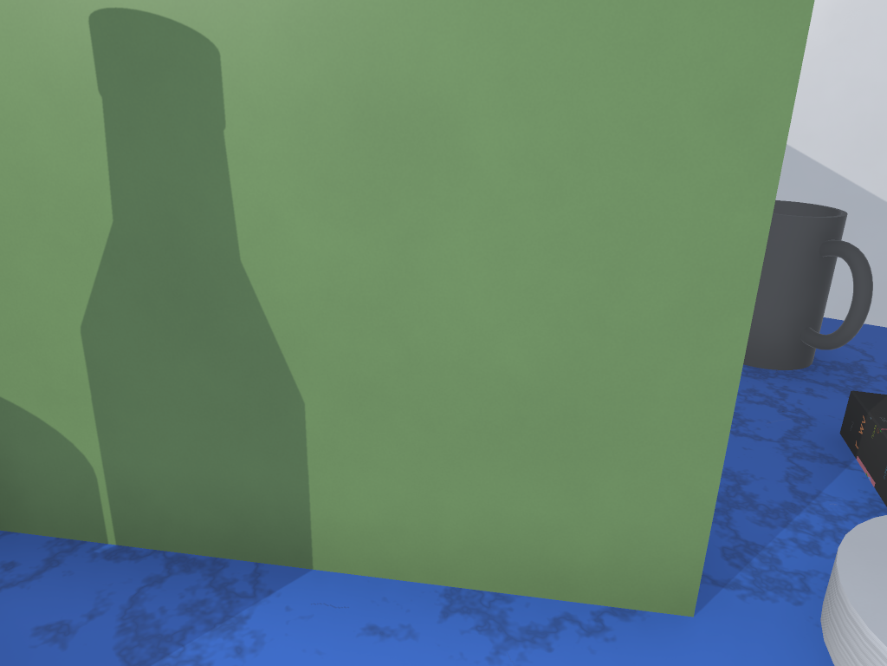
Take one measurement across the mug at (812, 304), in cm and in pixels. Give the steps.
Real span ≈ 11.0 cm
Opposite edges: (800, 368), (832, 207)
Span in the image = sqrt((832 - 800)^2 + (368 - 207)^2) = 164 px
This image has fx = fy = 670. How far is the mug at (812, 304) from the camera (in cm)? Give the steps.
Distance from the camera = focal length * real span / span in the image = 670 * 11.0 / 164 = 44.9 cm
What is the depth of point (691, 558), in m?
0.227
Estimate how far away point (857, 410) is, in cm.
34.3
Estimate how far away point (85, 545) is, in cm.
26.2
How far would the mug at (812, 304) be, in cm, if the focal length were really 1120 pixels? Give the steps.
Distance from the camera = focal length * real span / span in the image = 1120 * 11.0 / 164 = 75.1 cm
